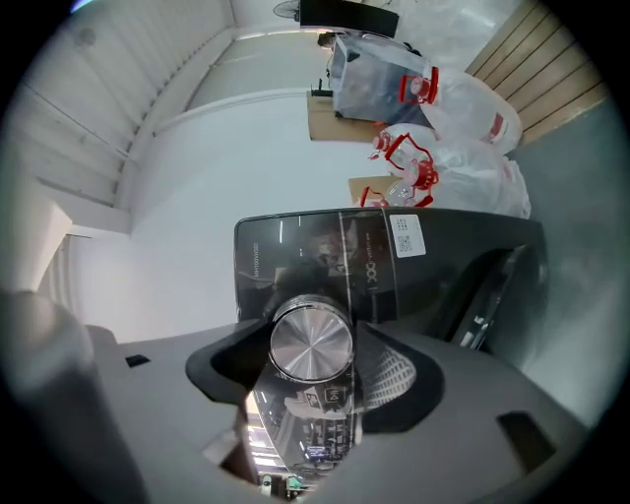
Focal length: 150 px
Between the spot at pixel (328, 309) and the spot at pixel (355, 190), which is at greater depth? spot at pixel (355, 190)
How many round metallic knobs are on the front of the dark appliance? One.
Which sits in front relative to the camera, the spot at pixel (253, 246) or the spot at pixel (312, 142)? spot at pixel (253, 246)
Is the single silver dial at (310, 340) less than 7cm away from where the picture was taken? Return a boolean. False
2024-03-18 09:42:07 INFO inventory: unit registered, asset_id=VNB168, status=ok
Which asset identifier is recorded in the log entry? The recorded asset identifier is VNB168.
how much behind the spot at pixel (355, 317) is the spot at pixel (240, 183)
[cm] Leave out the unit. 78.8
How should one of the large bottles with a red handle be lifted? By its red handle, keeping it upright.
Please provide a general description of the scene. A wrist-level fisheye view shows a glossy dark appliance with a round metallic knob, positioned in front of the gripper. Beside it stand large translucent bottles with red caps and handles, along with cardboard and a plastic bin. The surroundings include a pale wall and a slatted wooden surface, and the view appears rotated onto its side.
